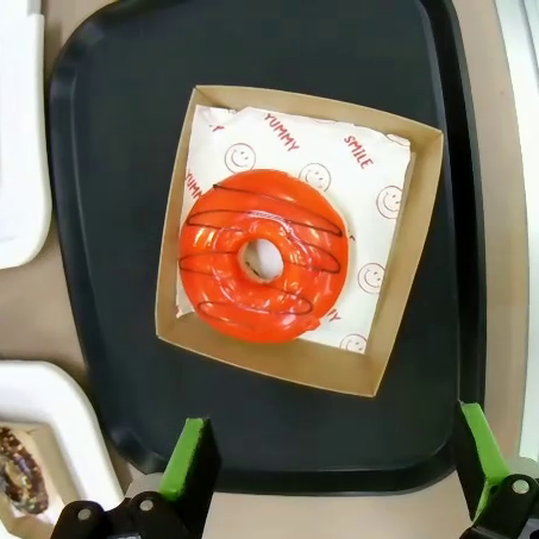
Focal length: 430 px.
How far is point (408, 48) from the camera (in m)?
0.21
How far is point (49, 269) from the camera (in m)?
0.29
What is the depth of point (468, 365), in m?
0.24
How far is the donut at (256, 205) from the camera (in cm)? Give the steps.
Actual span ≈ 9.0 cm
Edges: (263, 170), (263, 342)
Span in the image = 342 - 170 = 172 px
Depth = focal length · actual span / span in the image = 430 · 9.0 / 172 = 22.5 cm
